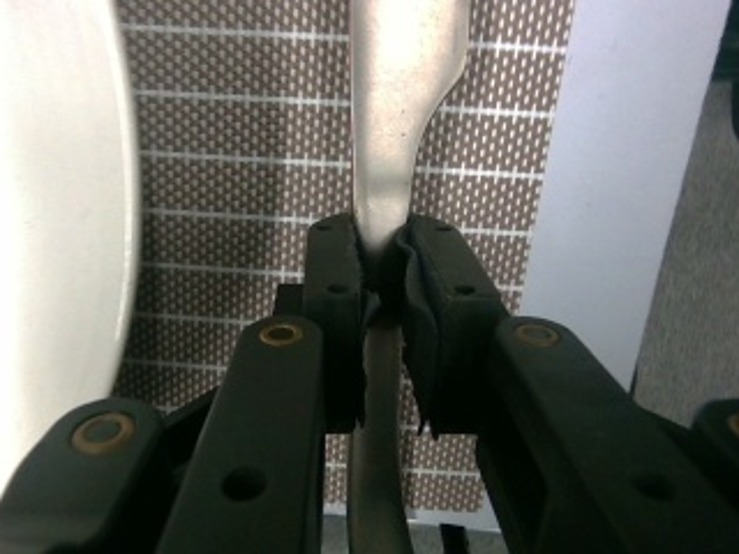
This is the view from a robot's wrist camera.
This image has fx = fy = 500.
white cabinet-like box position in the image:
can't see any white cabinet-like box
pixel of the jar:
not in this picture
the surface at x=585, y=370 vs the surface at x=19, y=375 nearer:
the surface at x=585, y=370
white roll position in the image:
white roll not found
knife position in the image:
x=398, y=128
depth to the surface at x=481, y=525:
15 cm
